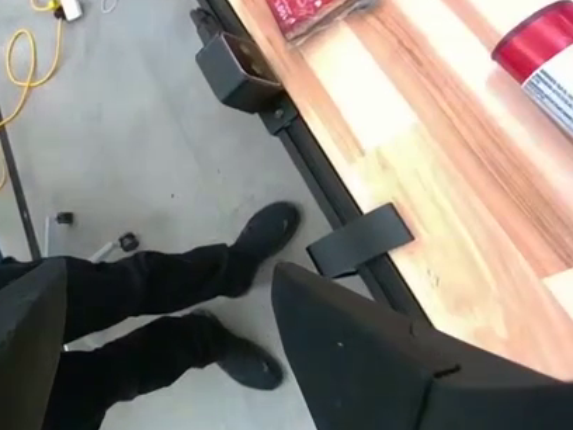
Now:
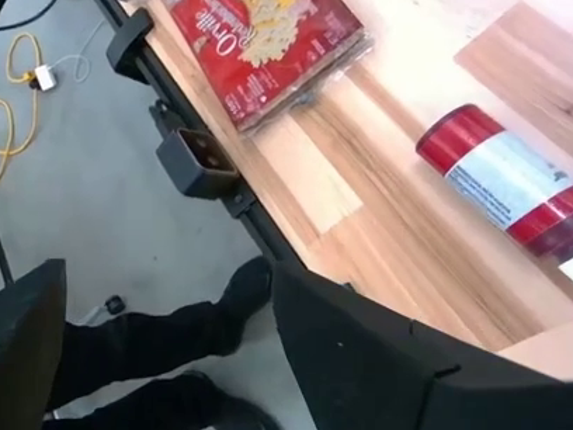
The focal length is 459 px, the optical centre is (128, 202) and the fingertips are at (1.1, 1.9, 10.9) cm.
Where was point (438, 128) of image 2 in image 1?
[523, 29]
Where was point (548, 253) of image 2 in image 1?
out of view
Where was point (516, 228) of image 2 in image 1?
out of view
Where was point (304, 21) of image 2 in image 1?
out of view
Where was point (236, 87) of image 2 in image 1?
out of view
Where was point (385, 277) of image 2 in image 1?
[433, 199]
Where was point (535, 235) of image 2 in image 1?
out of view
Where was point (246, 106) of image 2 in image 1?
[298, 10]
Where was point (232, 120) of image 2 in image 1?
[280, 27]
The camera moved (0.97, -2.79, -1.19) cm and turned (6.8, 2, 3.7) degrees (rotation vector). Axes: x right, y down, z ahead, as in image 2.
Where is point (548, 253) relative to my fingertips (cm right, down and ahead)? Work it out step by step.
Match in image 1: out of view, so can't triangulate
Depth by eye ≈ 20.5 cm
Right of the camera ≈ 19.0 cm
Down from the camera ≈ 2.3 cm
From the fingertips = (right, down, depth) − fingertips = (19.0, 2.3, 20.5) − (1.1, 1.9, 10.9) = (17.9, 0.4, 9.6) cm
Would closing now pinch that exact spot? no
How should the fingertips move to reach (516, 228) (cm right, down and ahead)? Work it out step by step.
Match in image 1: out of view, so can't triangulate
Depth by eye ≈ 21.2 cm
Right of the camera ≈ 18.2 cm
Down from the camera ≈ 1.2 cm
From the fingertips = (right, down, depth) − fingertips = (18.2, 1.2, 21.2) − (1.1, 1.9, 10.9) = (17.1, -0.7, 10.3) cm
Would closing now pinch that exact spot? no
